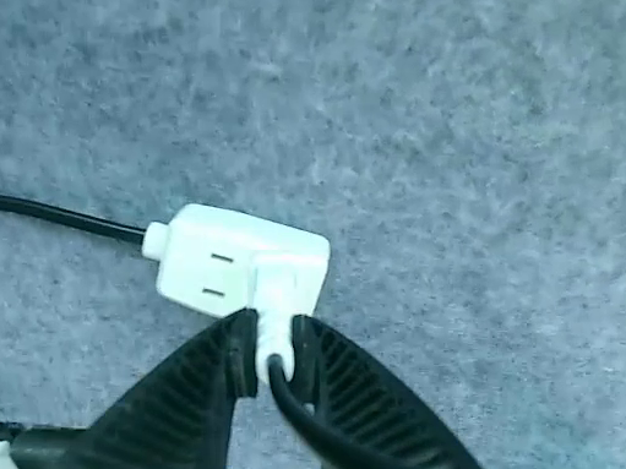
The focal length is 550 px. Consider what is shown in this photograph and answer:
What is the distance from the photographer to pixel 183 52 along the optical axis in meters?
0.162

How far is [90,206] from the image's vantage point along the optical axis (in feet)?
0.600

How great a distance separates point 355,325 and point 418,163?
0.059 metres

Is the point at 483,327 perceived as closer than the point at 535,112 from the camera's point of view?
No

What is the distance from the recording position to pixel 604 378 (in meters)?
0.182

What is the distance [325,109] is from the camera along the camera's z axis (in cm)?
16.2

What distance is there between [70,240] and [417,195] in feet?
0.383

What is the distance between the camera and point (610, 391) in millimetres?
183

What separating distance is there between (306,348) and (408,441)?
0.033 metres

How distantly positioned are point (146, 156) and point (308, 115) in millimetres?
53

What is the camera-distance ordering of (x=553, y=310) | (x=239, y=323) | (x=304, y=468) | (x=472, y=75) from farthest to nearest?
(x=304, y=468), (x=553, y=310), (x=472, y=75), (x=239, y=323)

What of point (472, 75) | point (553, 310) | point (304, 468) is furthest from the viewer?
point (304, 468)

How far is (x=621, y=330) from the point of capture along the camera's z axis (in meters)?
0.175

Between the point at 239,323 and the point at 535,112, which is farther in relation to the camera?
the point at 535,112

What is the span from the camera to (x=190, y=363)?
0.107m

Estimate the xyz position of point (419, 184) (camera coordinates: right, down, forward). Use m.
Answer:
(0.032, -0.015, 0.167)

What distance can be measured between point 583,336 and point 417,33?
108 mm

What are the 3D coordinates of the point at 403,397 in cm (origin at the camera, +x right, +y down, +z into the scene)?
(1.6, 2.9, 10.0)

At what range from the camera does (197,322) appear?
0.637 feet

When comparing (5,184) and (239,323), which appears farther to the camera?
(5,184)

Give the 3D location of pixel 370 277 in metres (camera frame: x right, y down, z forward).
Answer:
(0.019, 0.014, 0.180)

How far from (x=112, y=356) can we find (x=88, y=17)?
0.383 feet

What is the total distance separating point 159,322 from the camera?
0.197 m
